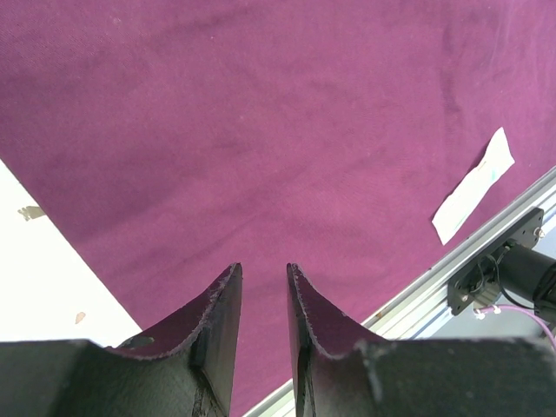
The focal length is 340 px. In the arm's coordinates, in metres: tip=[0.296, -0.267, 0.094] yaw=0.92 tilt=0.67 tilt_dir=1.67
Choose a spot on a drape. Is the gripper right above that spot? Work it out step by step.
Drape: at (261, 130)
Where the gripper would land: (205, 206)
Gap right in the picture ≈ 0.039 m
Gap up in the picture ≈ 0.043 m
Picture right, in the arm's axes = (cos(yaw), sin(yaw)) = (cos(0.92), sin(0.92)) = (0.606, 0.796)
Picture up, in the arm's axes = (-sin(yaw), cos(yaw)) = (-0.796, 0.606)
Move = gap right × picture right + gap up × picture up = 0.039 × (0.606, 0.796) + 0.043 × (-0.796, 0.606) = (-0.011, 0.057) m
New position = tip + move = (0.296, -0.267) + (-0.011, 0.057) = (0.285, -0.210) m
Distance to move = √((-0.011)² + 0.057²) = 0.058 m
Lined up (within 0.02 m)? 0.058 ≥ 0.02, so no
